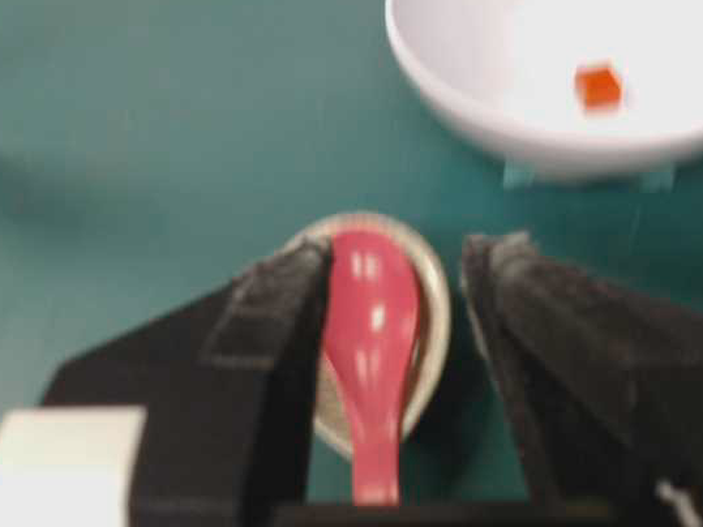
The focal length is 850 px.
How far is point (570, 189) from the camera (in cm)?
33.6
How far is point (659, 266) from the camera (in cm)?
30.9
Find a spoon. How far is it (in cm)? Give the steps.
Position in the image: (372, 305)
Edges: (330, 364), (406, 370)
Apparent size = √((406 - 330)² + (370 - 364)²) = 76 px
Actual size ≈ 2.6 cm
Depth = focal length · actual size / apparent size = 850 · 2.6 / 76 = 29.1 cm
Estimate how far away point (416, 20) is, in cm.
33.3
